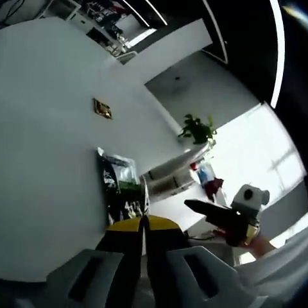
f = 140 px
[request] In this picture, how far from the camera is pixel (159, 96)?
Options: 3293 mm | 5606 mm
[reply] 3293 mm
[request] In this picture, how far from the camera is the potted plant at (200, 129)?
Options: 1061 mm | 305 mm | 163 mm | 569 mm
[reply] 1061 mm
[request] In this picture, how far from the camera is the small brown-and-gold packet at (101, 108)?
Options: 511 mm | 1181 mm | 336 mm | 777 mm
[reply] 336 mm
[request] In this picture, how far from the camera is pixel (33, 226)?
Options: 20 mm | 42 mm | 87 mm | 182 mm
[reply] 87 mm
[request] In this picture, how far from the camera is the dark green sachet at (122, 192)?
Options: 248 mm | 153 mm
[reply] 248 mm
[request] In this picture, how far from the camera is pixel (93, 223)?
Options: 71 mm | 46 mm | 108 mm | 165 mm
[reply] 165 mm
